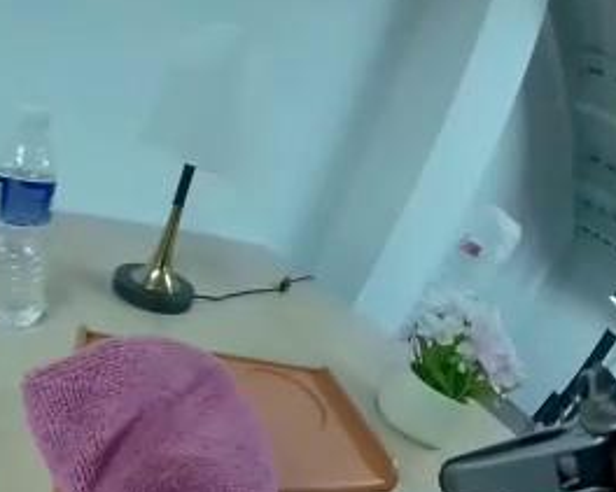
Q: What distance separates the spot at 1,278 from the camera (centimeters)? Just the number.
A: 26.4
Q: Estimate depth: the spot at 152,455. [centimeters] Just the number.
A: 7.1
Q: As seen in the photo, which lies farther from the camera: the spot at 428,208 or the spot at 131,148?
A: spot at 428,208
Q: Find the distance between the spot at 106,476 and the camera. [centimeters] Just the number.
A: 6.8
